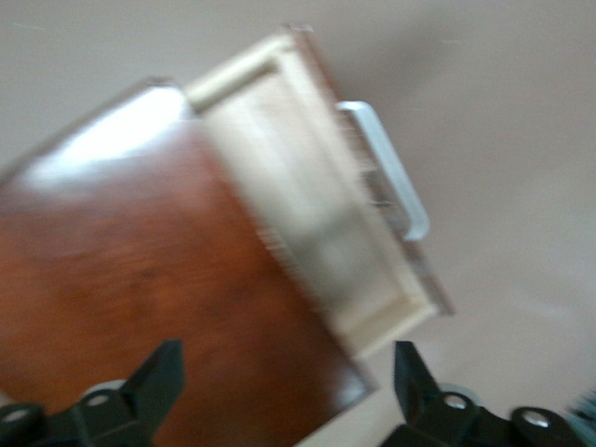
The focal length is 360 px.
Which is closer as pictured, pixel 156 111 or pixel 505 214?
pixel 156 111

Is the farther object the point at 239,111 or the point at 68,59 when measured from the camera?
the point at 68,59

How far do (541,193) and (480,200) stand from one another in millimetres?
115

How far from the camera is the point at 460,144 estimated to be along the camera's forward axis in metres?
0.552

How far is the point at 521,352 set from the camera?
67.0 centimetres

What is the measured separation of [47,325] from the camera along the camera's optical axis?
0.285m

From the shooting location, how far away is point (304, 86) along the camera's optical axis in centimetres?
34.6

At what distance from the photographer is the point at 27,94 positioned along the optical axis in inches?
16.79

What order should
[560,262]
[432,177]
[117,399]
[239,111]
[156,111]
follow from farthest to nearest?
[560,262]
[432,177]
[239,111]
[156,111]
[117,399]

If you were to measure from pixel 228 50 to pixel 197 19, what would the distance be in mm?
51

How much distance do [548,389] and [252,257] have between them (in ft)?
2.379

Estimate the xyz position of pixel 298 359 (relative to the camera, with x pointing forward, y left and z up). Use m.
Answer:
(0.338, 0.002, -0.124)

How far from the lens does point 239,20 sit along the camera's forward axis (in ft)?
1.491

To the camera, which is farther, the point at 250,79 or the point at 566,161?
the point at 566,161

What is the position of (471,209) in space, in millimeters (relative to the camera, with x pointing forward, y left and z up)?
(582, -276, 30)

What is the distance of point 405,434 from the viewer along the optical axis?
0.280 feet

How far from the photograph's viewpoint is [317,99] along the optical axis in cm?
34.8

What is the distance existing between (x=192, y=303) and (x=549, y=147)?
60.5 centimetres

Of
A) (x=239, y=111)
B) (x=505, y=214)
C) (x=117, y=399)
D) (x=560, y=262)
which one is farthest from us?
(x=560, y=262)

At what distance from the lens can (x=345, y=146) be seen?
0.365 meters

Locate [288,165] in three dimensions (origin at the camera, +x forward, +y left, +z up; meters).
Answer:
(0.410, 0.014, 0.071)

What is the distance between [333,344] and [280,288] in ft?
0.260

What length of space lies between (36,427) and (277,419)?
0.286 meters
